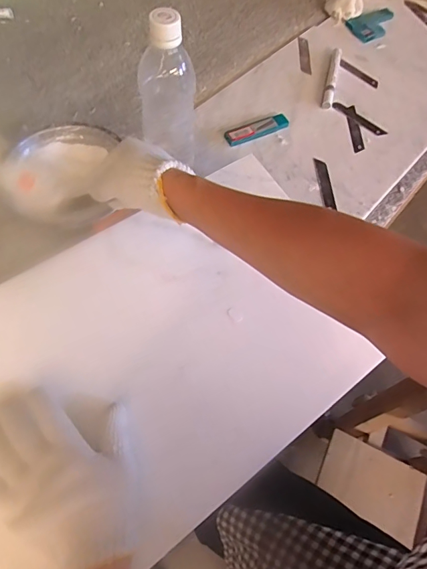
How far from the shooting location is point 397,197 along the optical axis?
1.931 ft

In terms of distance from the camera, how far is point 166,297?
45.7 cm

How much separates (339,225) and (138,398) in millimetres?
256

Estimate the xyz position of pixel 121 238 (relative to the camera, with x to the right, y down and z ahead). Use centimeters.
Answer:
(-10.3, -5.2, 46.6)

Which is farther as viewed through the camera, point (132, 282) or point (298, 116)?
point (298, 116)

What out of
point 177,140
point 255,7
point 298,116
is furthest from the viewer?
point 255,7

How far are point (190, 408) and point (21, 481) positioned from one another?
0.537ft

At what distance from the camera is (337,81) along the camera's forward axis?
671mm

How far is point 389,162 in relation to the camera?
1.961 ft

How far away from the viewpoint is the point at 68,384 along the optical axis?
39.5cm

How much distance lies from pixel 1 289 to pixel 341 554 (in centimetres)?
43.9

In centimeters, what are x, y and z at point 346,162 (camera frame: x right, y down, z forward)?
(19.2, -17.7, 59.9)

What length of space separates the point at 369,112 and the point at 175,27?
1.260 feet

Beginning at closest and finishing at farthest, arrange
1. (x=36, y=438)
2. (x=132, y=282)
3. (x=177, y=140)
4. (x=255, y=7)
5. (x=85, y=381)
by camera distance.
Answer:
(x=36, y=438) → (x=85, y=381) → (x=132, y=282) → (x=177, y=140) → (x=255, y=7)

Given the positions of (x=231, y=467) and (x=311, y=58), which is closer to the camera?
(x=231, y=467)

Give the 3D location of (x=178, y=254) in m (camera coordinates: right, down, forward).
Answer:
(-0.039, -0.034, 0.465)

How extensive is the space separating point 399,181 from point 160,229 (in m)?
0.360

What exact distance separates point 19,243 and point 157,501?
13.10 inches

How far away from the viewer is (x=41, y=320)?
426mm

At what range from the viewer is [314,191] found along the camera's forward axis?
0.567m

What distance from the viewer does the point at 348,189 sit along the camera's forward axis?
571 millimetres

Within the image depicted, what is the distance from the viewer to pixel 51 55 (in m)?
0.681

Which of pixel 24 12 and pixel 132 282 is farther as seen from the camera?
pixel 24 12
